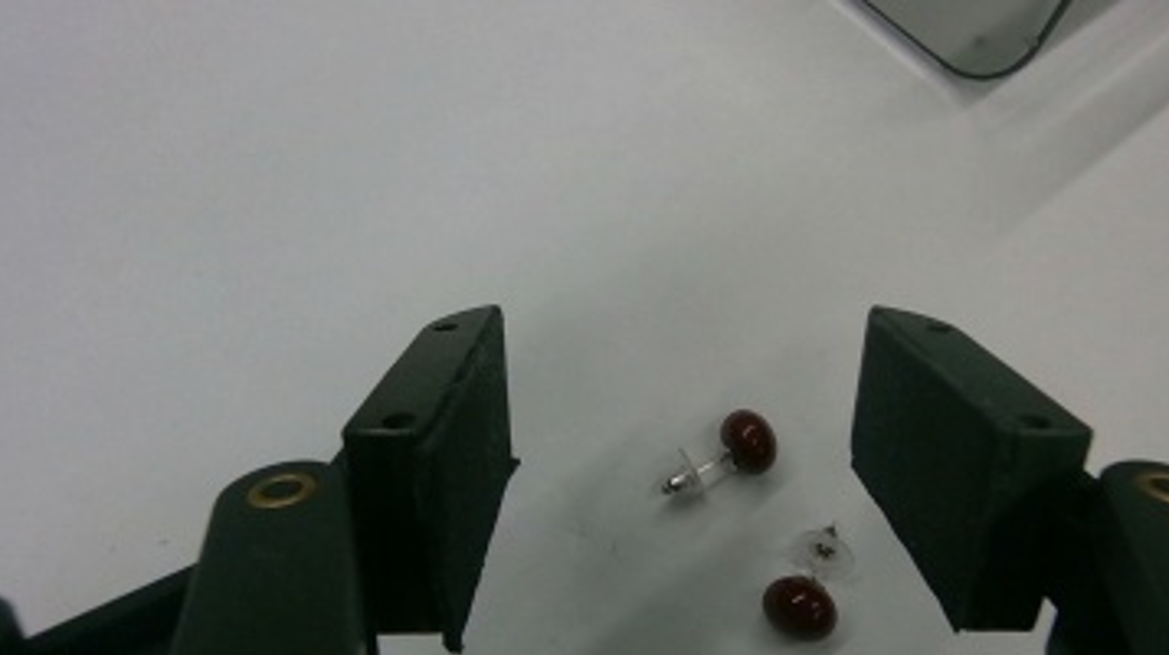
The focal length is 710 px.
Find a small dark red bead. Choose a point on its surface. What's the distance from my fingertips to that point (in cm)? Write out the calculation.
Where the fingertips would meet: at (698, 406), depth ≈ 11.2 cm
Small dark red bead: at (797, 600), depth ≈ 11.1 cm
Forward = object depth - fingertip depth = 11.1 - 11.2 = -0.1 cm
Right of the fingertips ≈ 1.5 cm
Down from the fingertips ≈ 3.1 cm
Distance = √(forward² + right² + down²) = √((-0.1)² + 1.5² + 3.1²) = 3.4 cm
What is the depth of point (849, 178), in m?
0.152
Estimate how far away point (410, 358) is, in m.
0.090
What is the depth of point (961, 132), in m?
0.156
